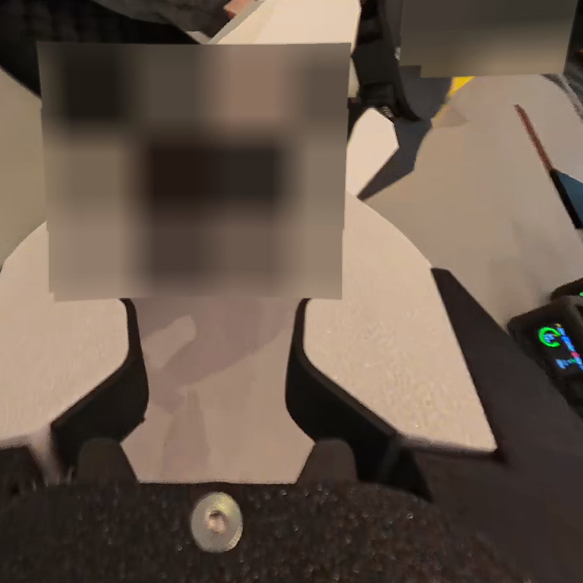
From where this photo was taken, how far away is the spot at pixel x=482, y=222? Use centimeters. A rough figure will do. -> 44
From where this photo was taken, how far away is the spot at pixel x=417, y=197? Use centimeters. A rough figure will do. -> 40
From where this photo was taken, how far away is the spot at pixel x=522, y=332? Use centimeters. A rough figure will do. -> 37
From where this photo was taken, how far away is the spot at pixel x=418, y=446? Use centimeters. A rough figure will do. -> 7
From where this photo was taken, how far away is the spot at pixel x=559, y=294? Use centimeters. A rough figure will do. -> 43
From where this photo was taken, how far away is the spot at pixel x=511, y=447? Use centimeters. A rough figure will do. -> 7
